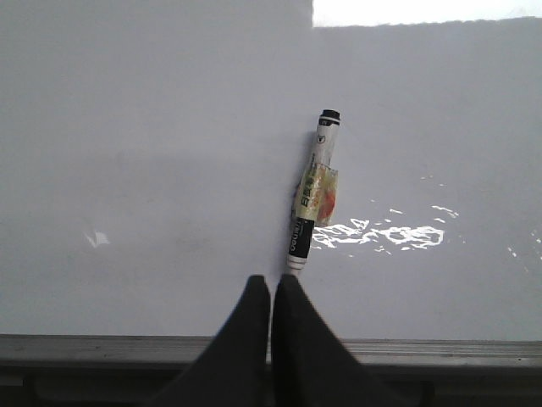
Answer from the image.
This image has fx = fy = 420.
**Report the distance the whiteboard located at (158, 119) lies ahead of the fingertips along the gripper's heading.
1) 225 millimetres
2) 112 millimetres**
1) 225 millimetres

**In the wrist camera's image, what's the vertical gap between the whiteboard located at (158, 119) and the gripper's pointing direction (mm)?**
7 millimetres up

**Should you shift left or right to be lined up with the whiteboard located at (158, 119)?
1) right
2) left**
2) left

